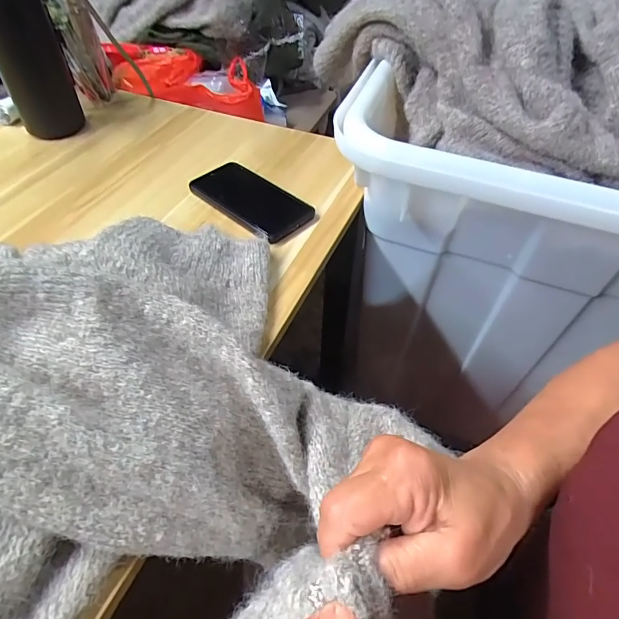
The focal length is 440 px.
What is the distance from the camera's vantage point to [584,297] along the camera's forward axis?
1.641 feet

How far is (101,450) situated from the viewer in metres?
0.268

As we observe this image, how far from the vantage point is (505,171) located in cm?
39.9

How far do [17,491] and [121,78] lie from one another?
75.0 cm

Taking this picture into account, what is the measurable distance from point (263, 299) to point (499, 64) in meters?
0.381

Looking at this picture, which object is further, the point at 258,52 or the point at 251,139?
the point at 258,52

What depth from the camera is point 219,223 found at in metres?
0.515

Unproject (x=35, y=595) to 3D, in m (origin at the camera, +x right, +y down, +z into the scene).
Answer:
(-0.160, 0.167, 0.255)

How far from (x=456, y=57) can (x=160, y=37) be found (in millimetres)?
636

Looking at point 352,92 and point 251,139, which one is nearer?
point 352,92

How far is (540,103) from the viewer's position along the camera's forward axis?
17.61 inches

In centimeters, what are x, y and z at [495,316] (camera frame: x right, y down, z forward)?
(24.8, 0.9, 58.1)

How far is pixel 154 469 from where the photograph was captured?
278 millimetres

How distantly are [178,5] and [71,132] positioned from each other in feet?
1.335

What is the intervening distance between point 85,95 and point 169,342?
1.763 feet

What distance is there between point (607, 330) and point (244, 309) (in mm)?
434

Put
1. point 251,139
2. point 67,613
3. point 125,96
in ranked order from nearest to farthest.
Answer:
1. point 67,613
2. point 251,139
3. point 125,96

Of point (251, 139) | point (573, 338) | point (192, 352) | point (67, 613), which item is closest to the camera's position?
point (67, 613)

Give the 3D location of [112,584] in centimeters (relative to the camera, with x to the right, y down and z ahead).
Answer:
(-12.2, 17.1, 27.0)

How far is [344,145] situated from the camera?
43.8 cm

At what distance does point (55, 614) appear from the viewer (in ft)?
0.832

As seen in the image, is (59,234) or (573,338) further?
(573,338)

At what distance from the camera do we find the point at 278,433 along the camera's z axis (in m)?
0.317
